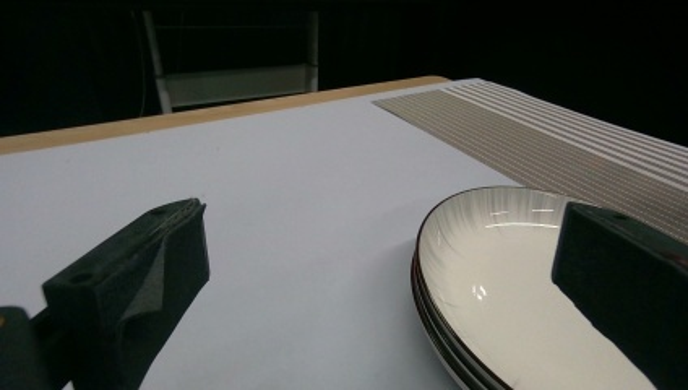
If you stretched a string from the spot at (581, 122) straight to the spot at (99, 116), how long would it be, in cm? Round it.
163 cm

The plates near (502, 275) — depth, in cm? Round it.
24 cm

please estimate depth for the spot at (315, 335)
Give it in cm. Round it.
20 cm

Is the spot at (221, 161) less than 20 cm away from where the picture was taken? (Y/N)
N

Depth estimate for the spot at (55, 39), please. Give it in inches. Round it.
49 in

